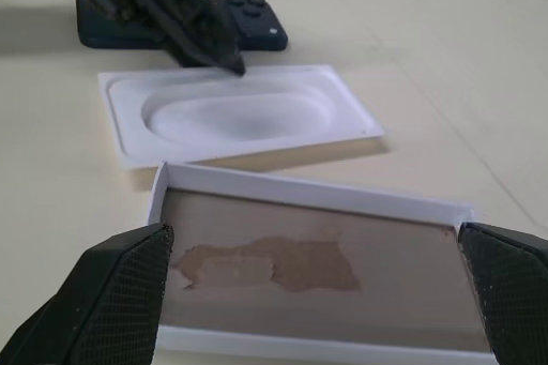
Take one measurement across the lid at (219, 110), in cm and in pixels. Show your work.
Real size ~ 17.1 cm
Edges: (111, 121), (354, 97)
Apparent size = sqrt((354 - 111)**2 + (121 - 97)**2) = 244 px
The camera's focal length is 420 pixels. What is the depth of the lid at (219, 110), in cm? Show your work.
Distance = focal length * real size / apparent size = 420 * 17.1 / 244 = 29.4 cm
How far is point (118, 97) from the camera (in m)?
0.27
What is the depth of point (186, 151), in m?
0.25
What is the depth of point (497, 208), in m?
0.27
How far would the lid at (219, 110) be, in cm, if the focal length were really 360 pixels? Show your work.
Distance = focal length * real size / apparent size = 360 * 17.1 / 244 = 25.2 cm
